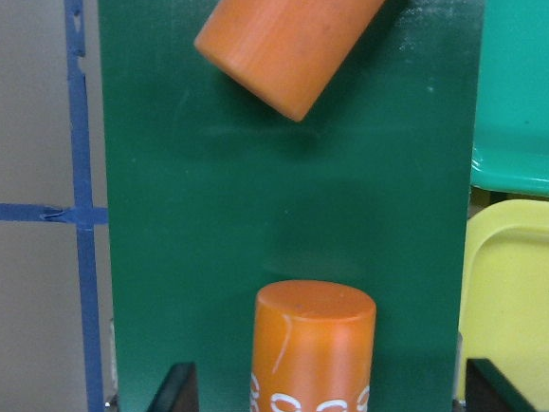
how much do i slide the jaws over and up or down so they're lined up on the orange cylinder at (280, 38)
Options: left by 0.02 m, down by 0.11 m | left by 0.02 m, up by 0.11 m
left by 0.02 m, up by 0.11 m
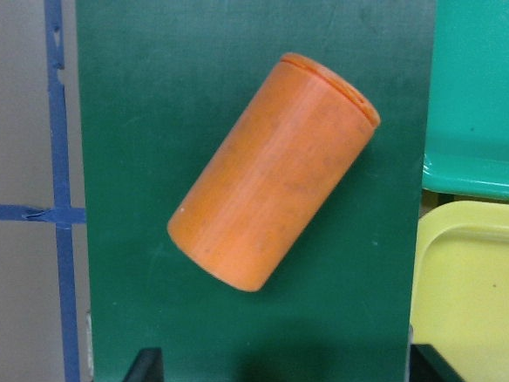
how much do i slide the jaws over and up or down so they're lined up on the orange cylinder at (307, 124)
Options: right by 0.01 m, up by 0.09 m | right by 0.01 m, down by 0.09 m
right by 0.01 m, up by 0.09 m
